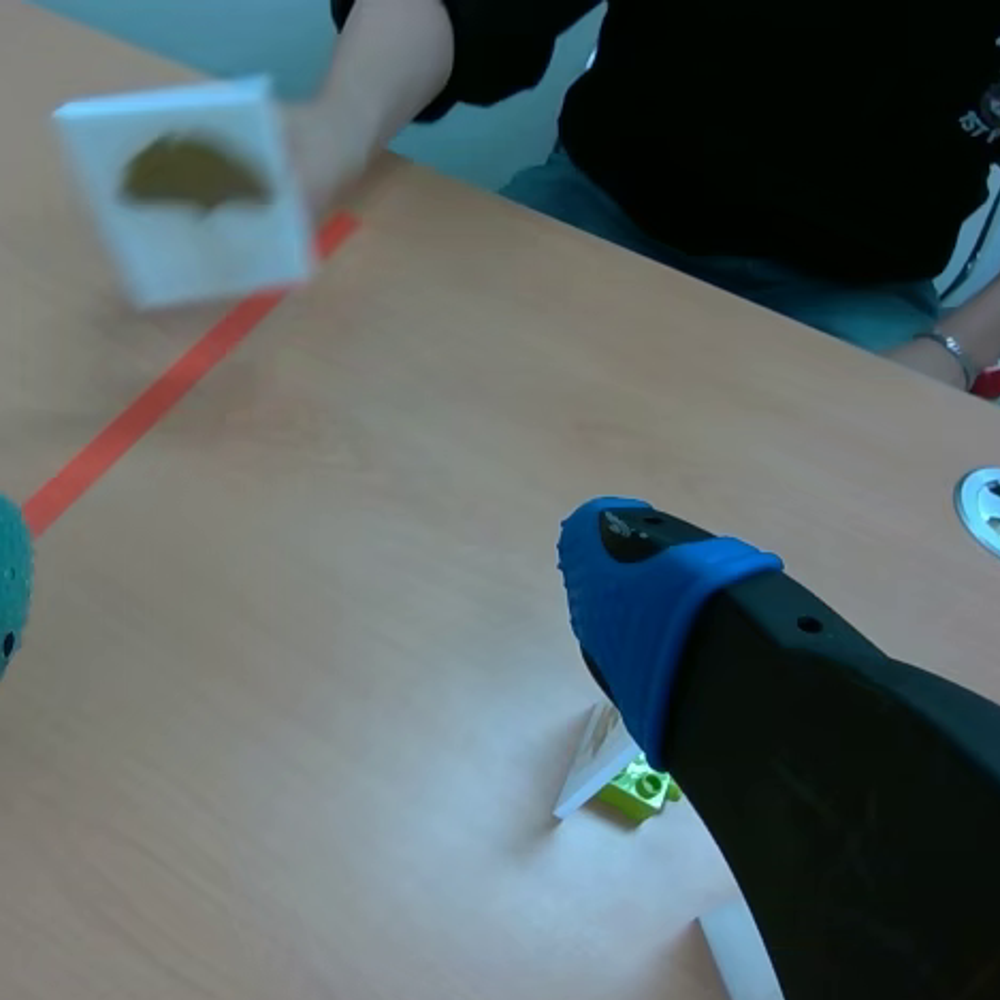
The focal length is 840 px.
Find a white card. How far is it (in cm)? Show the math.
Location: (180, 254)
Endpoints: (165, 90), (210, 298)
Span in pixels = √((210 - 165)² + (298 - 90)²) = 213 px
Real span ≈ 10.2 cm
Distance = focal length · real span / span in pixels = 840 · 10.2 / 213 = 40.2 cm
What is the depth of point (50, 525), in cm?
42.7
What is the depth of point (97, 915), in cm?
32.7
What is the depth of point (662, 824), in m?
0.37
